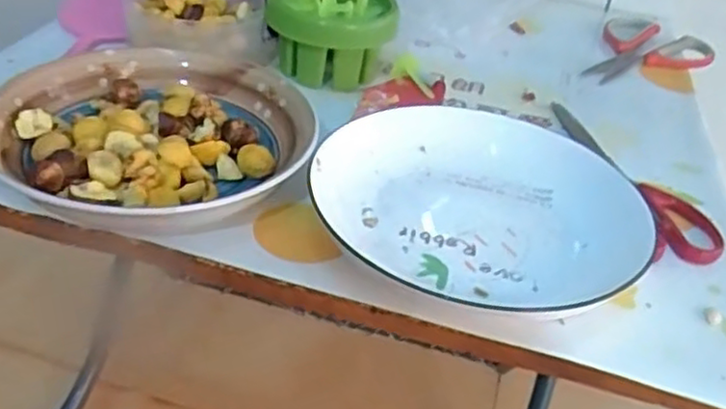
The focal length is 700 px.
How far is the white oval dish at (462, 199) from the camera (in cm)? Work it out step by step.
Edge pixels: (310, 160), (652, 262)
Real size across the line of sight ≈ 22.3 cm
Apparent size = sqrt((652 - 310)^2 + (262 - 160)^2) = 357 px
Distance from the camera = focal length * real size / apparent size = 700 * 22.3 / 357 = 43.7 cm
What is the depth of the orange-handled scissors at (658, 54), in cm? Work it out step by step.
Edge pixels: (580, 75), (715, 52)
Real size across the line of sight ≈ 13.7 cm
Apparent size = sqrt((715 - 580)^2 + (75 - 52)^2) = 137 px
Distance from the camera = focal length * real size / apparent size = 700 * 13.7 / 137 = 70.0 cm
